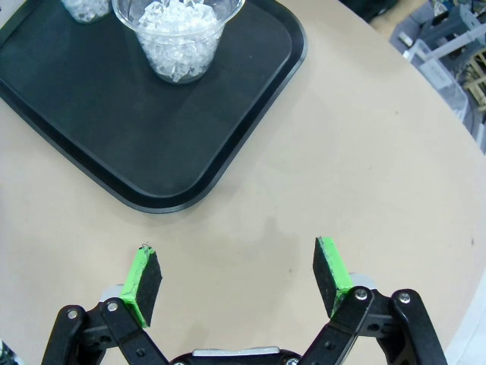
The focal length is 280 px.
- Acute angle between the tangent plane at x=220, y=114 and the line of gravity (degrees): 90 deg
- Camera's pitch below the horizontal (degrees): 79 deg
